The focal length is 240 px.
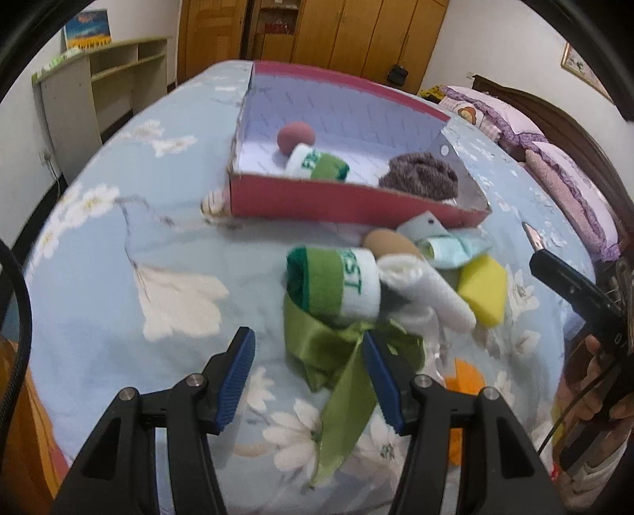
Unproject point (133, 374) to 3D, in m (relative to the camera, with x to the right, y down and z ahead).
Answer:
(-0.102, 0.061, 0.106)

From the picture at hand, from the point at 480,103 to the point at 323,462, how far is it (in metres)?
1.685

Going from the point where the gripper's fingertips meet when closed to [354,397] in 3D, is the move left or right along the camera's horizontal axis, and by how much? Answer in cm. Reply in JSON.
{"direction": "right", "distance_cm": 2.3}

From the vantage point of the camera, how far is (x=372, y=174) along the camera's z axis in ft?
0.854

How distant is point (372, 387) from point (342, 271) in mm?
68

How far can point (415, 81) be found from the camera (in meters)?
2.083

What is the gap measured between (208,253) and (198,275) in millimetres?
19

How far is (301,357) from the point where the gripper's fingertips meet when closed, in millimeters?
15

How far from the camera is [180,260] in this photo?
0.154 metres

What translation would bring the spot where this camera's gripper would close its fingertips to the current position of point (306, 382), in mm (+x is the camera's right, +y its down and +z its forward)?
(0, 33, 7)

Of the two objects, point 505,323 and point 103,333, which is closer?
point 103,333

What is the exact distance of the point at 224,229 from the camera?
0.588 feet

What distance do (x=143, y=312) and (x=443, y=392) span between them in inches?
6.39

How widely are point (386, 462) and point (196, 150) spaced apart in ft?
1.063

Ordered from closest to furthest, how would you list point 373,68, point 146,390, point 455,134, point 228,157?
1. point 146,390
2. point 228,157
3. point 455,134
4. point 373,68

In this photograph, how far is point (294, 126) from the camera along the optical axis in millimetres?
218

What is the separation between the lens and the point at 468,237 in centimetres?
18.2

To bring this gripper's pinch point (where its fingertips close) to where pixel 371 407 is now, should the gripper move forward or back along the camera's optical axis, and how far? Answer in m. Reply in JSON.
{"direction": "back", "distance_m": 0.026}

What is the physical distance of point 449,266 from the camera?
0.162m

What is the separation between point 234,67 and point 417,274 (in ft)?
3.515

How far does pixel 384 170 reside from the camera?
0.894 feet

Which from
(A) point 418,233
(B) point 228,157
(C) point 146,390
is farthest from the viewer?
(B) point 228,157

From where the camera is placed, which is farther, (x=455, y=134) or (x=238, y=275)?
(x=455, y=134)

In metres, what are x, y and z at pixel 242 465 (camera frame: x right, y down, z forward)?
(-0.034, 0.103, 0.095)

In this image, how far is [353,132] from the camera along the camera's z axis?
292mm

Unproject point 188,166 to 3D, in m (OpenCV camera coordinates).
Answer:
(-0.119, -0.104, 0.207)

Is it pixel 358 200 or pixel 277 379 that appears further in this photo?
pixel 358 200
